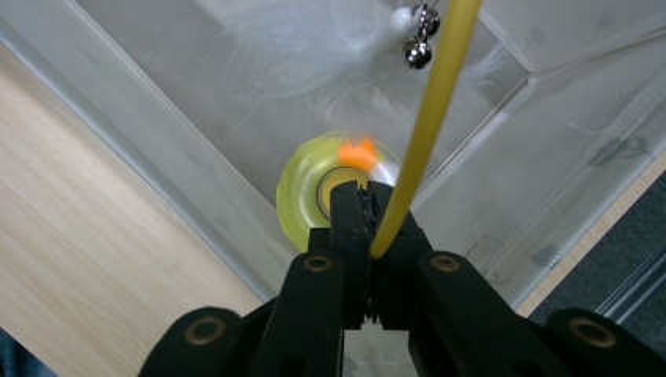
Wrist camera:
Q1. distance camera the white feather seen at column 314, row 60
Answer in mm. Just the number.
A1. 320

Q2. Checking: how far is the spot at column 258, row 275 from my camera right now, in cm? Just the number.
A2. 13.5

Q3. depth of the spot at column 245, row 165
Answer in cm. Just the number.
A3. 31.9

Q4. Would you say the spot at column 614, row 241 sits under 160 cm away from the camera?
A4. Yep

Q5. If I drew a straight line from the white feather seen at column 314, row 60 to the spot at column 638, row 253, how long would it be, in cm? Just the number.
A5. 117.7

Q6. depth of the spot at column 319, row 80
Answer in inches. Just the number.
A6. 12.6

